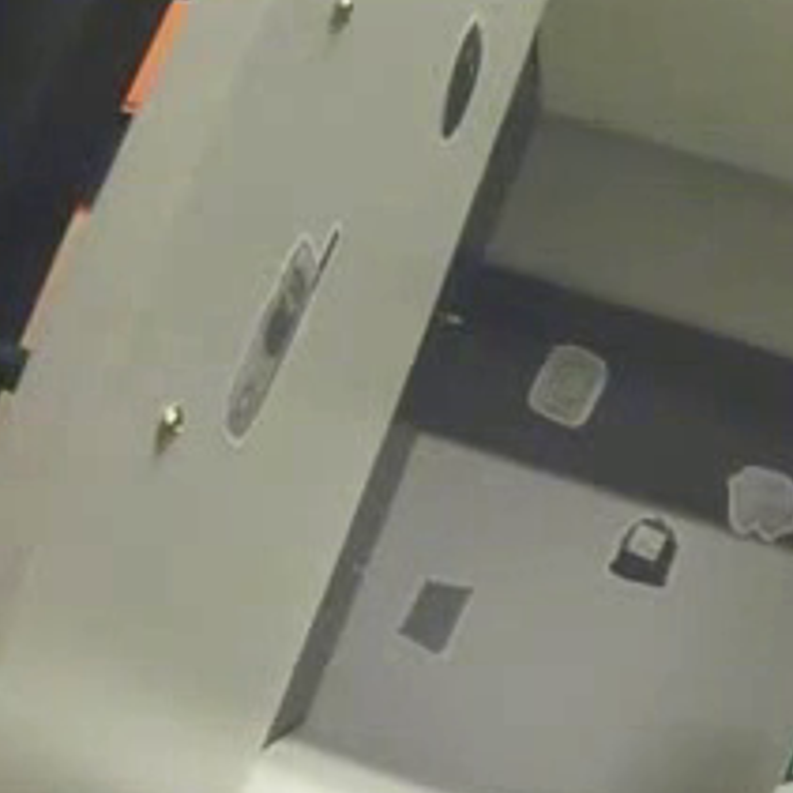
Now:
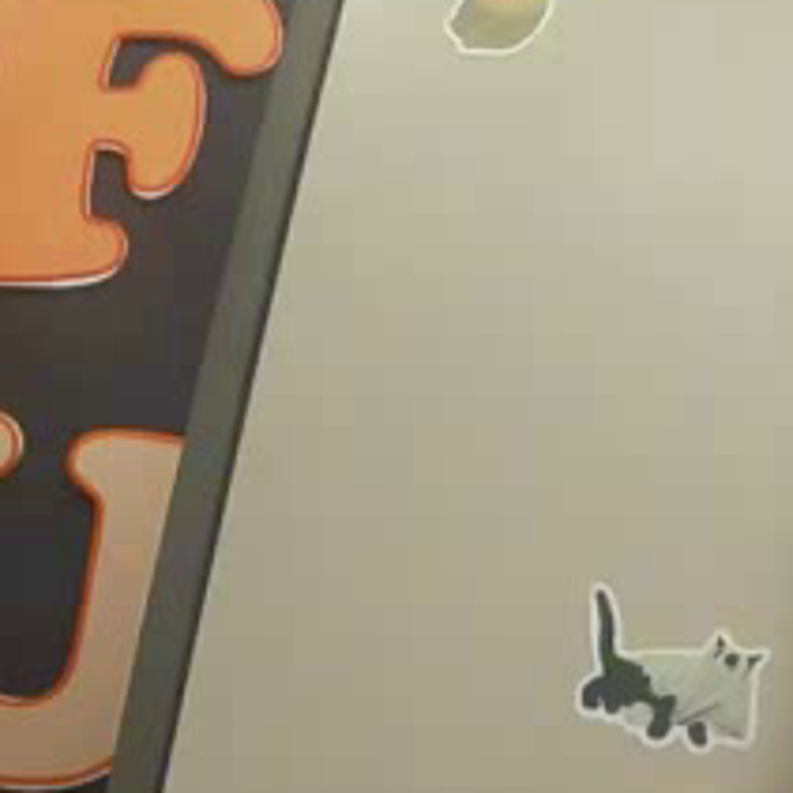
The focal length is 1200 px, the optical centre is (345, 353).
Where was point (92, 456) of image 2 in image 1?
hidden
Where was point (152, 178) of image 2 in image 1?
hidden
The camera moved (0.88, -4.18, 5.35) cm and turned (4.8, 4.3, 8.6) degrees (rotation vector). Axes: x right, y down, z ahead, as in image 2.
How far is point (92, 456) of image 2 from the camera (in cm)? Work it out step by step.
In image 1: hidden, so can't triangulate
Depth by eye ~ 83.5 cm
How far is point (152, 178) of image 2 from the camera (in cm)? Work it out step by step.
In image 1: hidden, so can't triangulate
Depth by eye ~ 88.8 cm
